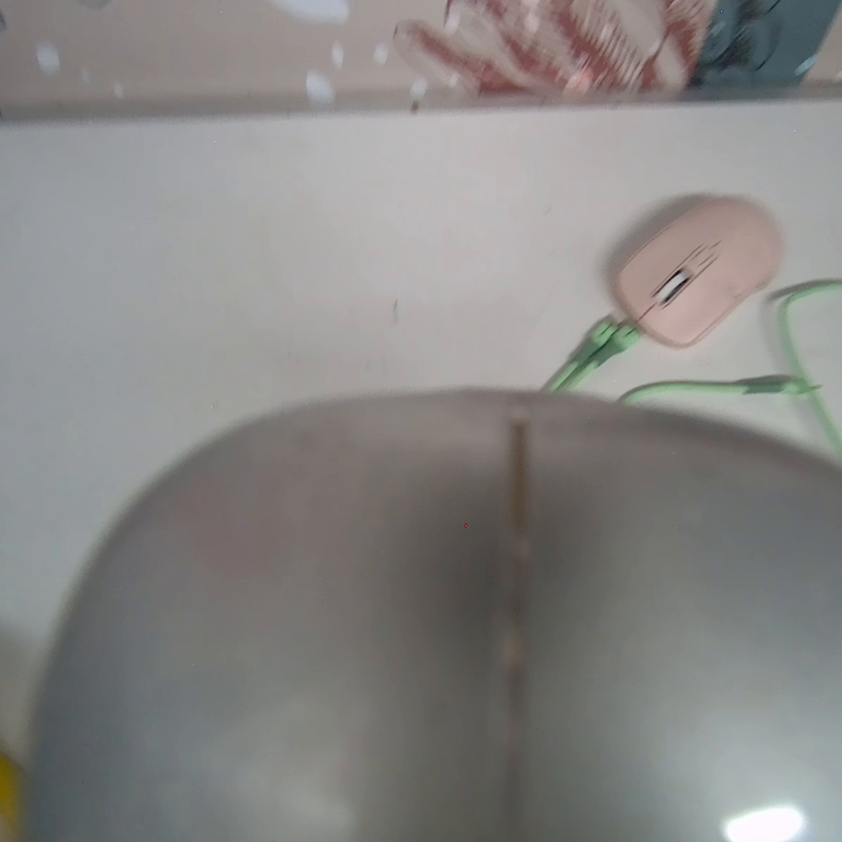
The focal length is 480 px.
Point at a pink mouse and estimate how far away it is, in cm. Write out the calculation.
Location: (711, 260)
Edge pixels: (634, 323), (768, 213)
Apparent size = √((768 − 634)² + (323 − 213)²) = 173 px
Actual size ≈ 9.4 cm
Distance from the camera = focal length × actual size ÷ apparent size = 480 × 9.4 ÷ 173 = 26.1 cm
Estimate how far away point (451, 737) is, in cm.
7.7
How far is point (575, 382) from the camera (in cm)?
26.4
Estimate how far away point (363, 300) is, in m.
0.28
